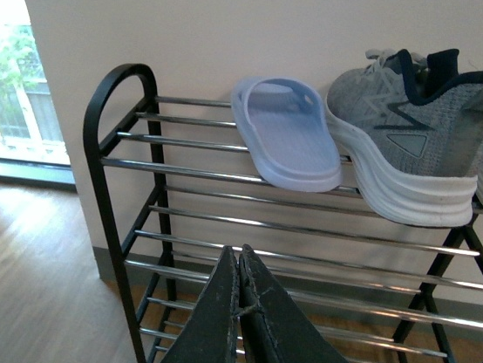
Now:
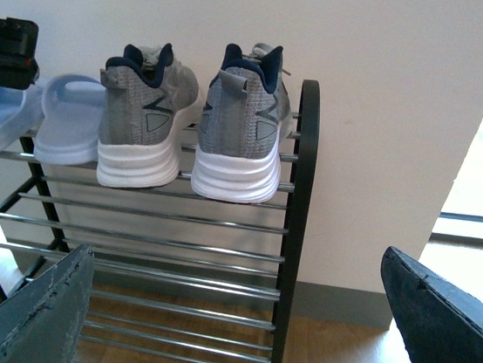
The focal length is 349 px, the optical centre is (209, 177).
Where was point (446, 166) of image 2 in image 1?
hidden
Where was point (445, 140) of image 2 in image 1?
hidden
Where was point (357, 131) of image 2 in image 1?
hidden
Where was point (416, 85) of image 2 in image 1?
hidden
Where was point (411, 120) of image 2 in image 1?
hidden
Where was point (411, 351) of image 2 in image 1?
on the gripper
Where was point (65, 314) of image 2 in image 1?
on the gripper
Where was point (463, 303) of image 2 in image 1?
on the gripper
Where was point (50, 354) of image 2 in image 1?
on the gripper
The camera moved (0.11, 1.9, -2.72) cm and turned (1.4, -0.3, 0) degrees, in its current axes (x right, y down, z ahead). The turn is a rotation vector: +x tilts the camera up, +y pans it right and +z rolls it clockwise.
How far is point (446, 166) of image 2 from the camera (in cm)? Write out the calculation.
Same point in image 1: hidden, so can't triangulate
Estimated depth ≈ 54.7 cm
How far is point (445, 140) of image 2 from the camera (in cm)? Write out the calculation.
Same point in image 1: hidden, so can't triangulate
Estimated depth ≈ 52.7 cm
